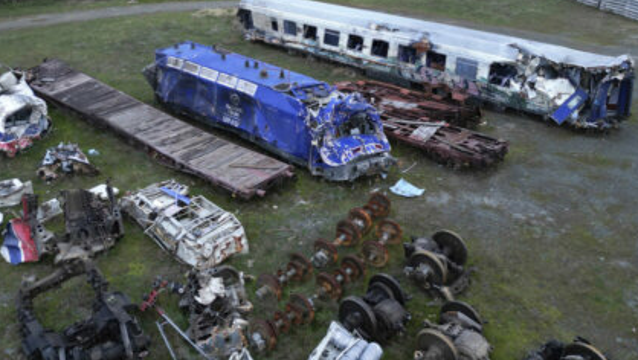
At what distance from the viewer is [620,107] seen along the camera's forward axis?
19087 mm

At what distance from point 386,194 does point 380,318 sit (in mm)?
5520

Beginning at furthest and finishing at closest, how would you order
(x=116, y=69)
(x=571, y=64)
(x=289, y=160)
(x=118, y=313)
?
1. (x=116, y=69)
2. (x=571, y=64)
3. (x=289, y=160)
4. (x=118, y=313)

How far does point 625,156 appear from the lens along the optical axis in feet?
57.8

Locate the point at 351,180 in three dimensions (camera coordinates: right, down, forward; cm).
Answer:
(88, 1, 1517)

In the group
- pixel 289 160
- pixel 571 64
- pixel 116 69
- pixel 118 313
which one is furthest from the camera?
pixel 116 69

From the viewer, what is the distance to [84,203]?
12.6 meters

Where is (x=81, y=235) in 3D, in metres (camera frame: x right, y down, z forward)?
(-5.24, 1.23, 11.99)

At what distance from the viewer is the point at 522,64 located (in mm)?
19415

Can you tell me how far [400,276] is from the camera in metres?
12.0

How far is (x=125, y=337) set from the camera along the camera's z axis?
8855 millimetres

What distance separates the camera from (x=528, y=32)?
103 feet

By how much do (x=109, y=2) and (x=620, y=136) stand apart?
30.3m

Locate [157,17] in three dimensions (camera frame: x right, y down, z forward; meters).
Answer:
(-9.21, -9.30, 30.80)

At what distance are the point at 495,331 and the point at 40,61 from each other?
21.7m

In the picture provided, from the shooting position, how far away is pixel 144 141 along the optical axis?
1592 cm

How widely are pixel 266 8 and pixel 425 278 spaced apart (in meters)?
18.2

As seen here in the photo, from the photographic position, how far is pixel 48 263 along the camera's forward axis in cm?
1175

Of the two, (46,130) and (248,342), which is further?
(46,130)

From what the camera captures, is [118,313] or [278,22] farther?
[278,22]

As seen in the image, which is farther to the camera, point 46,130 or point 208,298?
point 46,130

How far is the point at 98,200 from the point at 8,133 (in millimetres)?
5095

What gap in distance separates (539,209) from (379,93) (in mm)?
7409
